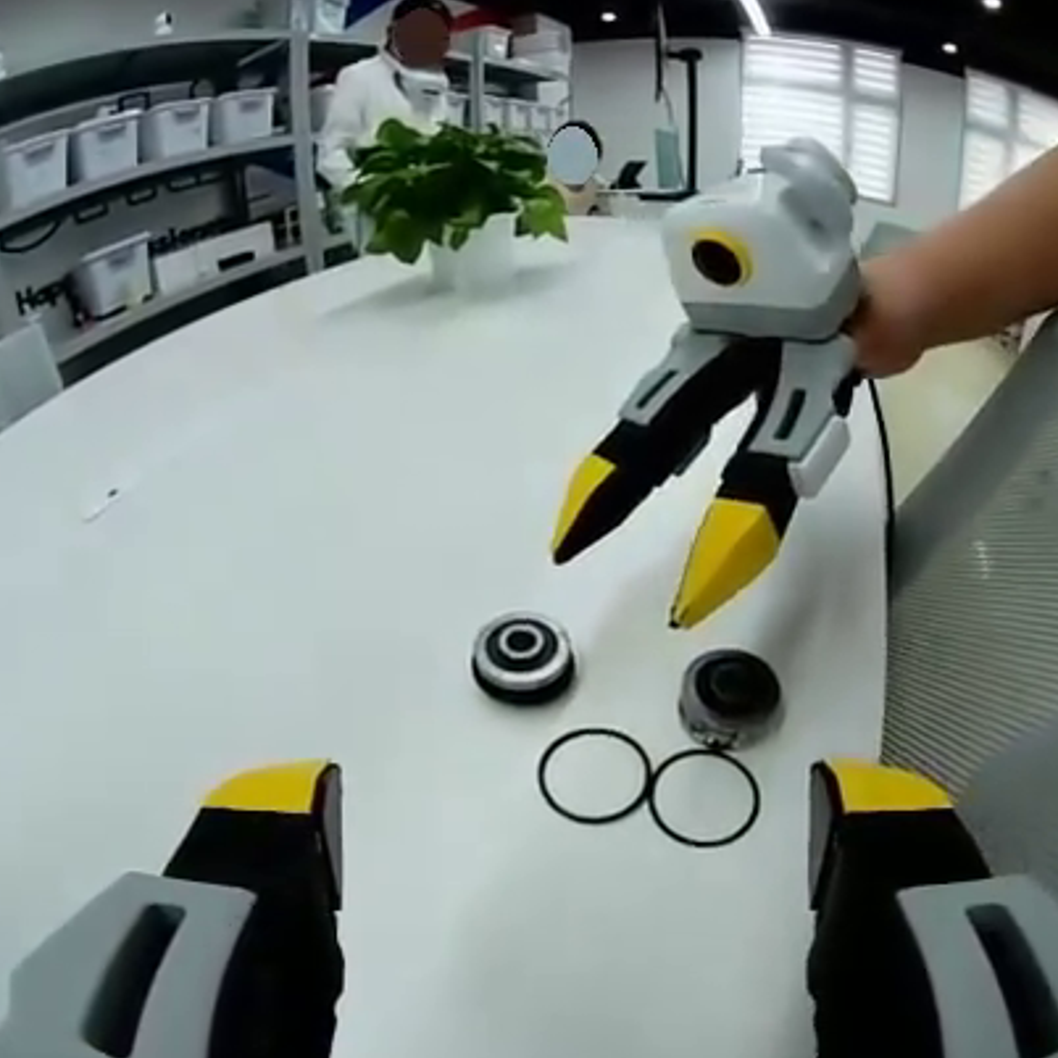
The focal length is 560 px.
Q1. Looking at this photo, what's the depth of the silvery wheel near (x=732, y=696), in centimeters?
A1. 21.4cm.

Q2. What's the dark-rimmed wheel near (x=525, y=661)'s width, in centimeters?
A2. 4.4cm.

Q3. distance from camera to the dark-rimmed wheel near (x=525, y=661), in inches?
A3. 8.9in.

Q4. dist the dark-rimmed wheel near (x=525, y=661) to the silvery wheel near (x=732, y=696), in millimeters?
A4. 87mm.

